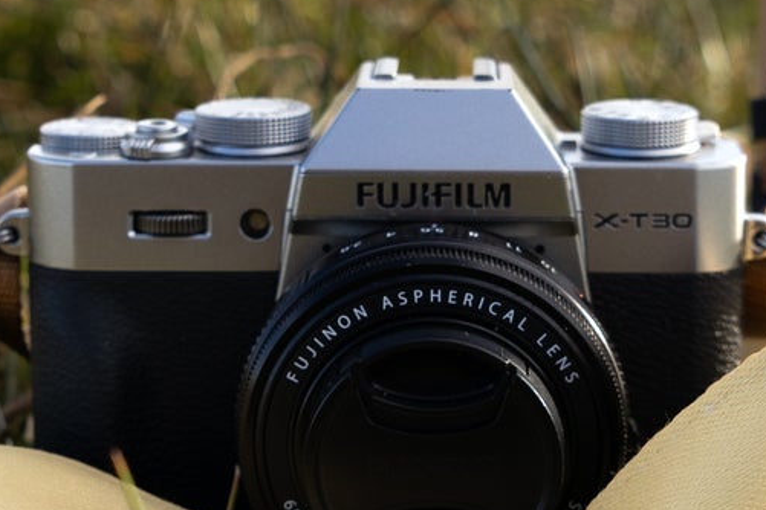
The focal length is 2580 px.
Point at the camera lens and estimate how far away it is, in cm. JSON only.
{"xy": [427, 411], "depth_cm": 41.2}
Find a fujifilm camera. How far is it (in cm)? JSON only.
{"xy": [373, 304], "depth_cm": 41.0}
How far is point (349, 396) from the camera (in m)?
0.410
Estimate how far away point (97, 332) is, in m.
0.438
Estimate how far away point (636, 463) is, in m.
0.417
